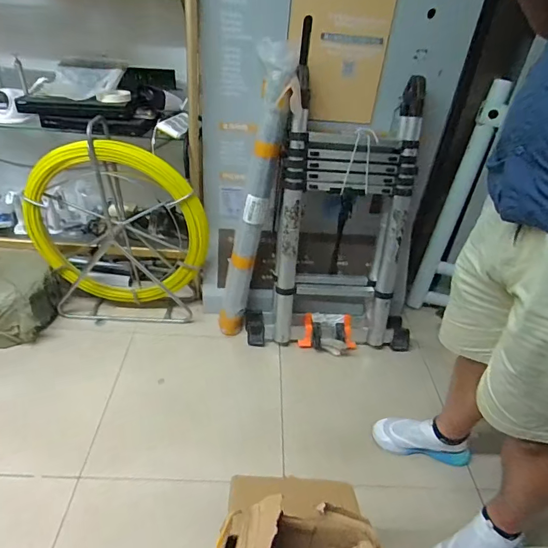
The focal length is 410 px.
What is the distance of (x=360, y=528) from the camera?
0.635 m

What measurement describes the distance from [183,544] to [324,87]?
5.140 ft

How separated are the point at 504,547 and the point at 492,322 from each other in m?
0.645

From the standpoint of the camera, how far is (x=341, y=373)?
5.545 feet

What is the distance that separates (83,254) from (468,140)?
1.893m

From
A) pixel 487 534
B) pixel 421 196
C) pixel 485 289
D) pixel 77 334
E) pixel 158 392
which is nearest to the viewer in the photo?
pixel 485 289

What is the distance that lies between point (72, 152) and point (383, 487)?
1539 mm

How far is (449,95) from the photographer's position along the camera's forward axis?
5.461 feet

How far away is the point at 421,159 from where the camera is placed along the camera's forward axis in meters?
1.894

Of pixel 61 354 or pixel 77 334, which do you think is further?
pixel 77 334

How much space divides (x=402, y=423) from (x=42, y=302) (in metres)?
1.553

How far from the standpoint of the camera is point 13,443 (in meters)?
1.283

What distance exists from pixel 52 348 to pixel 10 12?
4.329 feet

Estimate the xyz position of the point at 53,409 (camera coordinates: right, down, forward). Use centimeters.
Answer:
(-75.1, 46.1, 138.5)

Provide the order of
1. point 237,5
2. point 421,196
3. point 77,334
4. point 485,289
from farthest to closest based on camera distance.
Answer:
point 421,196
point 77,334
point 237,5
point 485,289

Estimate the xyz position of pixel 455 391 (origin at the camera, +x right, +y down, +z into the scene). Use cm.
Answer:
(54.1, 35.2, 121.6)

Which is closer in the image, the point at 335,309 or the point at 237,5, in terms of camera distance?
the point at 237,5

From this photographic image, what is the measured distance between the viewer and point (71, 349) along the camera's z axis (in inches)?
62.90

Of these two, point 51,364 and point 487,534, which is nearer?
point 487,534

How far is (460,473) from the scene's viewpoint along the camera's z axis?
1319mm

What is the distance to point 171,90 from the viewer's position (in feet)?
5.517

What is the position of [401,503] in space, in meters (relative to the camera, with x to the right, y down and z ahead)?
(0.405, 0.732, 1.298)

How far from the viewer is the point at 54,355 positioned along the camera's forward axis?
155.9 centimetres
